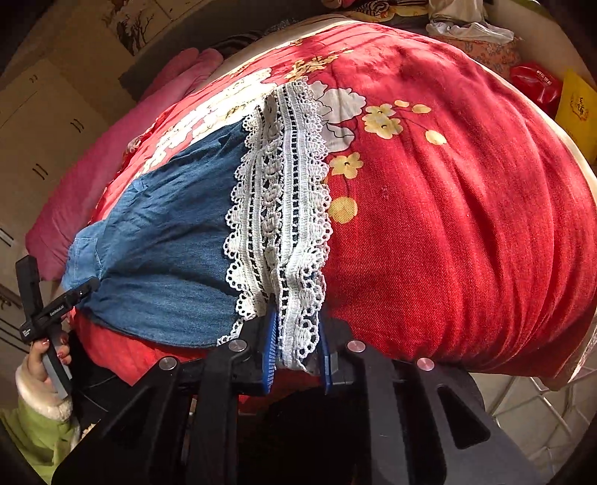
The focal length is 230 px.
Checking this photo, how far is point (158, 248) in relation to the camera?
17.6 cm

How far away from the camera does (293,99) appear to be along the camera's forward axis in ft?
0.491

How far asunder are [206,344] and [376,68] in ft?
0.986

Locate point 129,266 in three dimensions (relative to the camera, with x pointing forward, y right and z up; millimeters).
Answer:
(192, -174, -21)

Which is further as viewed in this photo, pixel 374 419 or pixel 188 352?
pixel 188 352

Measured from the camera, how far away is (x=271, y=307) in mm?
102

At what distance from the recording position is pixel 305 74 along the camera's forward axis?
24.8 cm

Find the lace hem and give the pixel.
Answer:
(283,208)

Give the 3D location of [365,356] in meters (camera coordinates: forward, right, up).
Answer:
(0.067, 0.023, -0.037)

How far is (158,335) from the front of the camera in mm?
146

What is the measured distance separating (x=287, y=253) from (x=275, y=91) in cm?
13.6

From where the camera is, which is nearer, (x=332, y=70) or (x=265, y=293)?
(x=265, y=293)

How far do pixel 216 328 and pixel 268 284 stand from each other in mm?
45

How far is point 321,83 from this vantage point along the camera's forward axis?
0.206 metres

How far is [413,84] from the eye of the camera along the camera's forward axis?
154mm

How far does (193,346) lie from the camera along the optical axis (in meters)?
0.130

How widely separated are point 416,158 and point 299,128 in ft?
0.266

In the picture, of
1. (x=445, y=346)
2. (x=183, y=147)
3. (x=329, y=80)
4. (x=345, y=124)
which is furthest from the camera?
(x=183, y=147)
